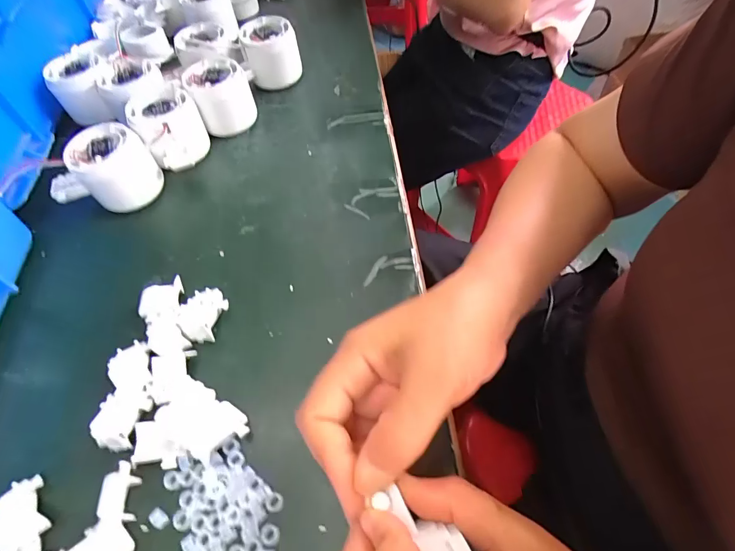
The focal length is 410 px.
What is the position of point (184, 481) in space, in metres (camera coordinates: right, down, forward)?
(-0.105, 0.119, 0.238)

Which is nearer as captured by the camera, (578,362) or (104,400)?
(104,400)

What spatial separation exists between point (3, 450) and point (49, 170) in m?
0.224

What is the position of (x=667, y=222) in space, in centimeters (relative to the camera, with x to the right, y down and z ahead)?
(18.7, -3.4, 24.8)

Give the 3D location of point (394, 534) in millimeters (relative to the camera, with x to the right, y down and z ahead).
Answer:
(11, 100, 158)

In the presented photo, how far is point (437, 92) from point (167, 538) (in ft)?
2.256

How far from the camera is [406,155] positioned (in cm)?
78.9

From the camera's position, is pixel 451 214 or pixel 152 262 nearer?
pixel 152 262

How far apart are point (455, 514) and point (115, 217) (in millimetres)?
344

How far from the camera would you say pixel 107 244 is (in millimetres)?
339

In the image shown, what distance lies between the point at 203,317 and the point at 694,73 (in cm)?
32.9

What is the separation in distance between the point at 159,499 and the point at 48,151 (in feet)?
1.149

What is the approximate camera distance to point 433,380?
0.181m

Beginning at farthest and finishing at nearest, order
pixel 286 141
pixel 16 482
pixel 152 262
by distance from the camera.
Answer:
pixel 286 141, pixel 152 262, pixel 16 482

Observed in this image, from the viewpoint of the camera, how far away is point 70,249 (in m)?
0.338

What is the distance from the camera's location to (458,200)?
1.378m

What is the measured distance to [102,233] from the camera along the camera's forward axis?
1.125 feet

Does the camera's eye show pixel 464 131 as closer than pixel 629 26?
Yes

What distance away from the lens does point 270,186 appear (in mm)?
368

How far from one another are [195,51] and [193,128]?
3.90 inches

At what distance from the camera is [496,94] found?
69.7cm

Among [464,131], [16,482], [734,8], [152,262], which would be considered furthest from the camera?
[464,131]

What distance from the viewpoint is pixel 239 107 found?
1.289 feet
